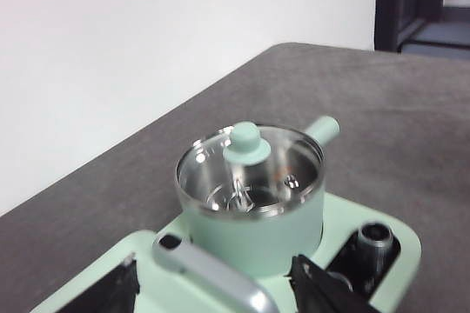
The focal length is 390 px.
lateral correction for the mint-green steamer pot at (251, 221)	right
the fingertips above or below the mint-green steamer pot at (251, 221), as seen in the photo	below
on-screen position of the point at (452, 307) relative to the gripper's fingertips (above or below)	below
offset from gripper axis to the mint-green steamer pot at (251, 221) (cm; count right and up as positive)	(3.2, -9.4)
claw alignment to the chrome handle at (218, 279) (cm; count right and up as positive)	(0.2, -12.6)
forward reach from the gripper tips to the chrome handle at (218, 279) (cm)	17.3
